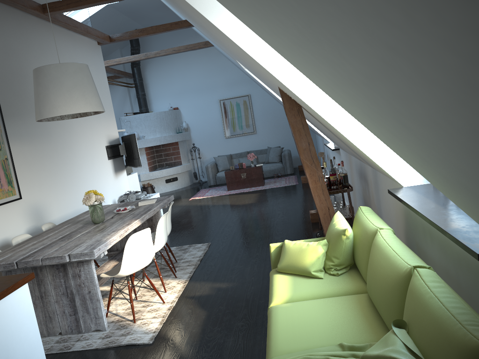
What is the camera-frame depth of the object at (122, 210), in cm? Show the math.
Opposite edges: (116, 212), (131, 208)
Actual span parallel to the image plane ≈ 18.0 cm
Span in the image = √((131 − 116)² + (212 − 208)²) = 16 px
Focal length ≈ 410 px
Distance = focal length × actual span / span in the image = 410 × 18.0 / 16 = 461.2 cm
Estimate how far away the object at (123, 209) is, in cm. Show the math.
Opposite edges: (114, 210), (131, 208)
Actual span parallel to the image plane ≈ 21.7 cm
Span in the image = √((131 − 114)² + (210 − 208)²) = 17 px
Distance = focal length × actual span / span in the image = 410 × 21.7 / 17 = 523.4 cm
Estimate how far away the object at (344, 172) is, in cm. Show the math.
Opposite edges: (341, 161), (347, 187)
Actual span parallel to the image plane ≈ 29.6 cm
Span in the image = √((347 − 341)² + (187 − 161)²) = 27 px
Distance = focal length × actual span / span in the image = 410 × 29.6 / 27 = 449.5 cm
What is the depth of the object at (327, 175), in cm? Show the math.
Opposite edges: (323, 161), (329, 189)
Actual span parallel to the image plane ≈ 32.2 cm
Span in the image = √((329 − 323)² + (189 − 161)²) = 29 px
Distance = focal length × actual span / span in the image = 410 × 32.2 / 29 = 455.2 cm
